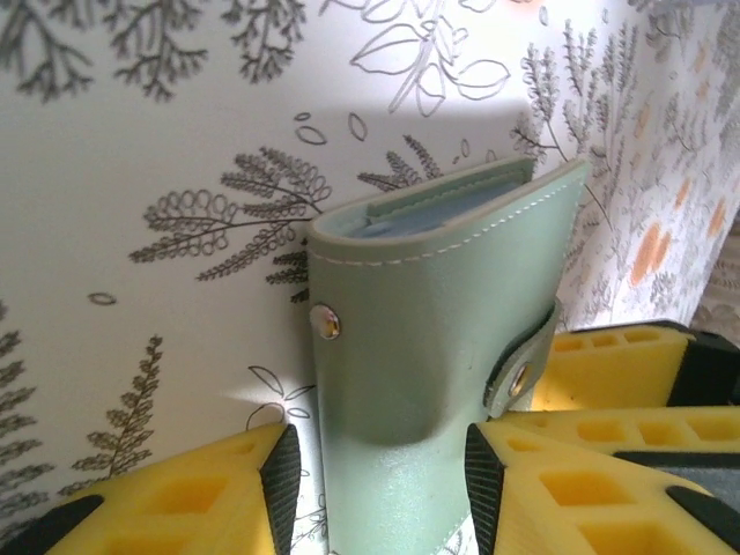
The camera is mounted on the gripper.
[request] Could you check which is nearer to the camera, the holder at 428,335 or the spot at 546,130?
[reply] The holder at 428,335.
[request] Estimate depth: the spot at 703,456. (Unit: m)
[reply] ~0.090 meters.
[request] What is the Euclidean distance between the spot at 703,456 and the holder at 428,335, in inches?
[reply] ~2.5 inches.
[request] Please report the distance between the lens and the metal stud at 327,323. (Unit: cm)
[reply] ~8.0 centimeters.
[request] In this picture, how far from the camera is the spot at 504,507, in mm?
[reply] ~68 millimeters.
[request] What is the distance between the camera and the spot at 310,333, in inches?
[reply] ~3.5 inches.
